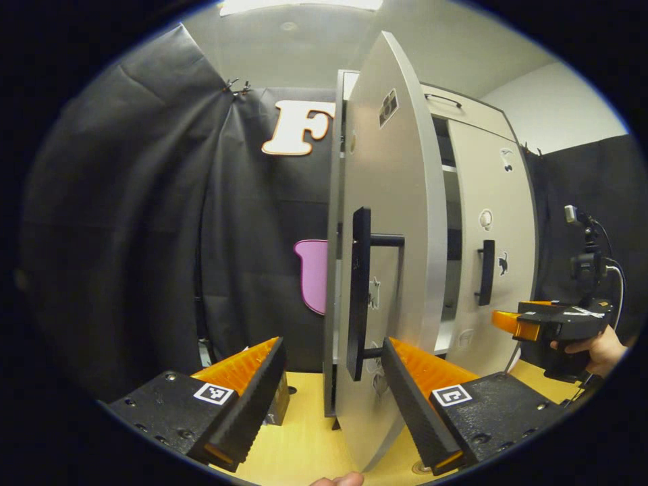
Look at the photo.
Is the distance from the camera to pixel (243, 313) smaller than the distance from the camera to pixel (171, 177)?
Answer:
no
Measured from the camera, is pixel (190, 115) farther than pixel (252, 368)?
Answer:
yes
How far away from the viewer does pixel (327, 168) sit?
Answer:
Roughly 66.1 cm.
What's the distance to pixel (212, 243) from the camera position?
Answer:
That's 59.5 cm.
